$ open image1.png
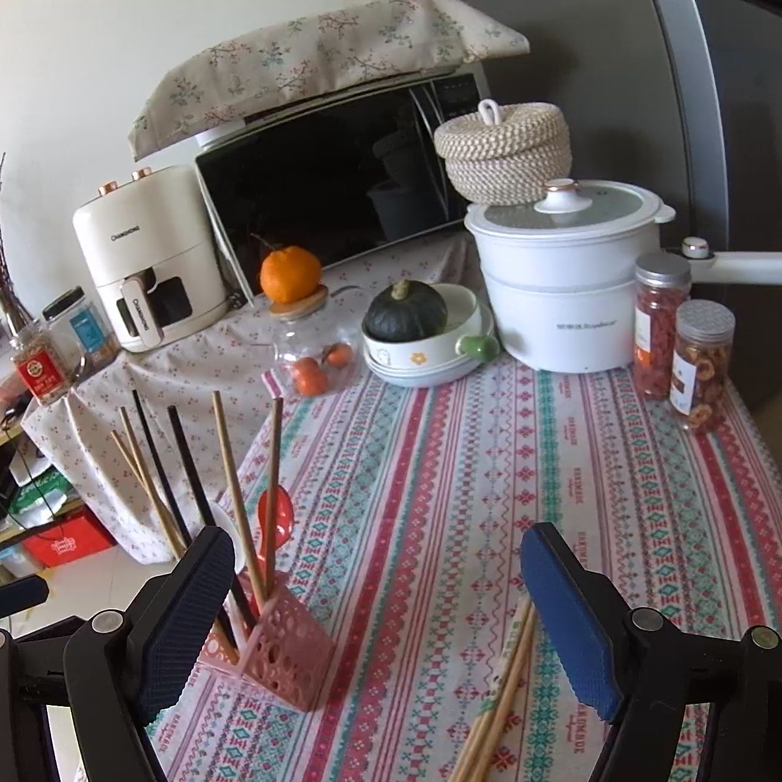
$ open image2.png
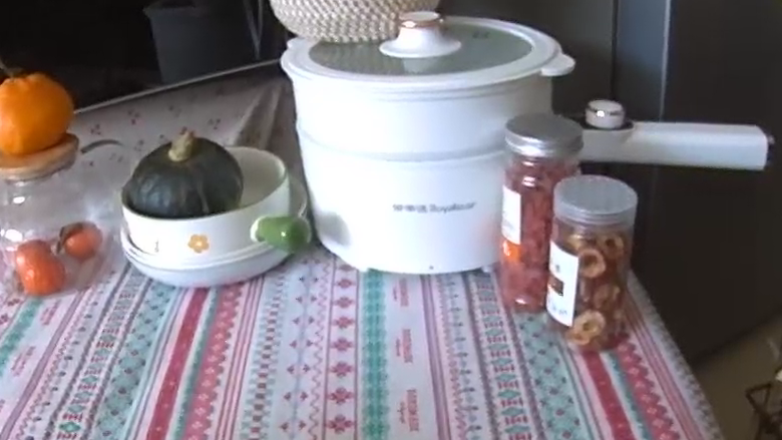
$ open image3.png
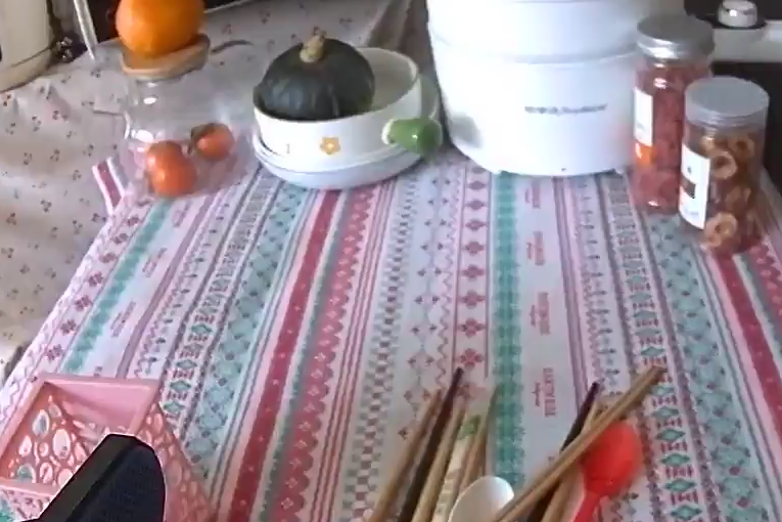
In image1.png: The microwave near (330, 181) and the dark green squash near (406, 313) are twenty-seven centimetres apart.
